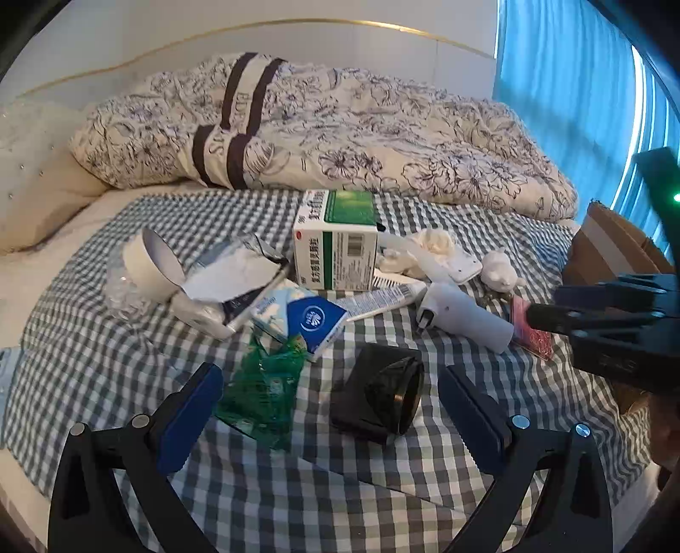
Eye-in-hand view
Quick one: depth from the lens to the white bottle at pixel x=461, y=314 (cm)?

Around 22.7 centimeters

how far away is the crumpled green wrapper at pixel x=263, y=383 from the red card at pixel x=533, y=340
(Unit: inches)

Around 10.7 inches

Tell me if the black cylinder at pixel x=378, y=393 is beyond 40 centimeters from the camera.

No

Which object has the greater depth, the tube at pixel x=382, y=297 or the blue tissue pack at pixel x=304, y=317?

The tube

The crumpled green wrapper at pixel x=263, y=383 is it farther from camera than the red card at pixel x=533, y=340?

No

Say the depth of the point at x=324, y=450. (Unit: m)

Around 0.159 meters

